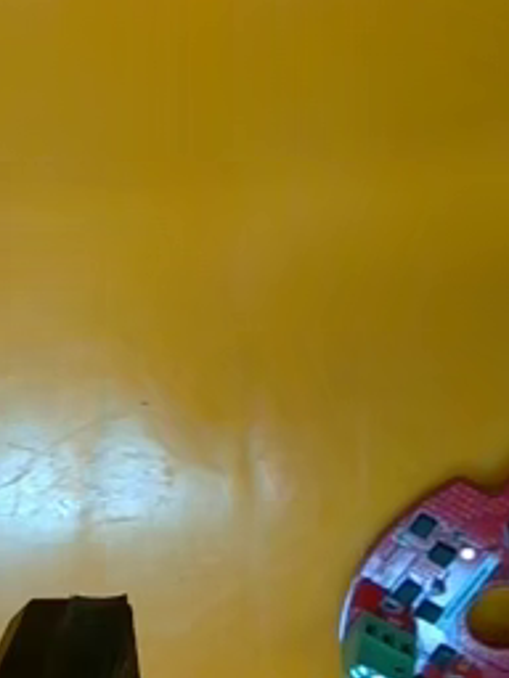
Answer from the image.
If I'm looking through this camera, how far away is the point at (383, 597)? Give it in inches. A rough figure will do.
10
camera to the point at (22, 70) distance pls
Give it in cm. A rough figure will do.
20
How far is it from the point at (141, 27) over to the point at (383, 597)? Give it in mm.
147
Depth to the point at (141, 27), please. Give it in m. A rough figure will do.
0.19
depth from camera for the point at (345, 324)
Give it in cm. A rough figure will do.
23
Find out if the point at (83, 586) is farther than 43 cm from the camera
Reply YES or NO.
NO
